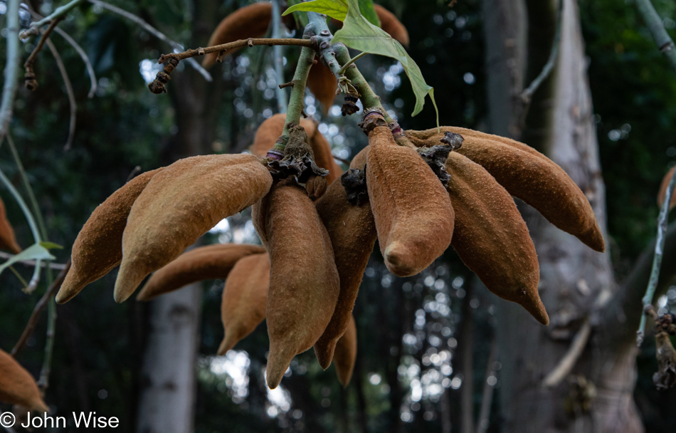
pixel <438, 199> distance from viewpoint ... 32.5 cm.
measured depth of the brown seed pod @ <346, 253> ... 35.2 cm.
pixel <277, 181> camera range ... 37.4 cm.
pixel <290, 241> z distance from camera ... 33.6 cm.
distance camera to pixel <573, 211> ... 36.8 cm.
